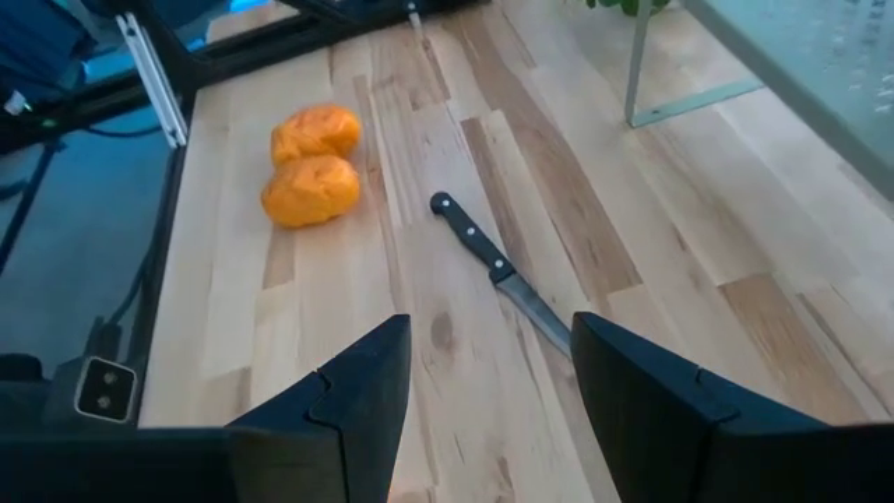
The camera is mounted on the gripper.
tcp to the slim dark knife located at (507,280) along the approach axis, how far
(Unit: millimeters)
Answer: Approximately 223 mm.
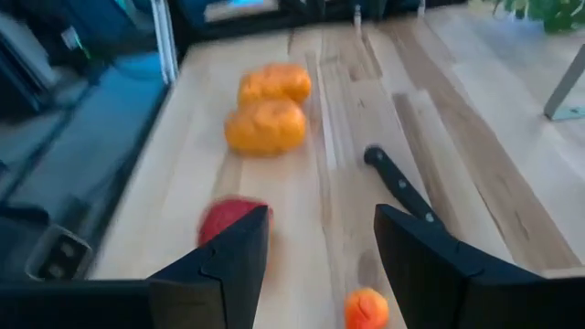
tcp to the slim dark knife located at (377,158) along the approach axis, how far
(Unit: millimeters)
Answer: Approximately 182 mm.
